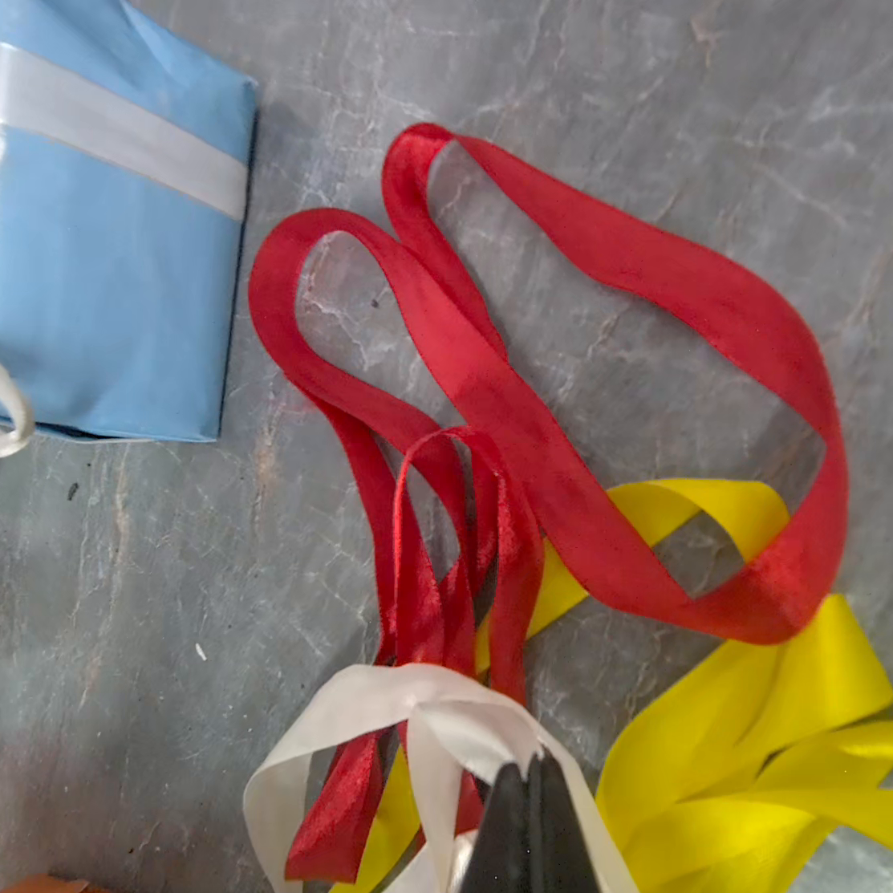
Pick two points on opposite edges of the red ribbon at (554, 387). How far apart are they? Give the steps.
True size ≈ 14.3 cm
Edges: (321, 410), (823, 362)
Size in the image = sqrt((823 - 321)^2 + (410 - 362)^2) = 504 px
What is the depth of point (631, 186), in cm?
14.3
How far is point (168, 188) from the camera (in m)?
0.191
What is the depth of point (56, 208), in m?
0.167
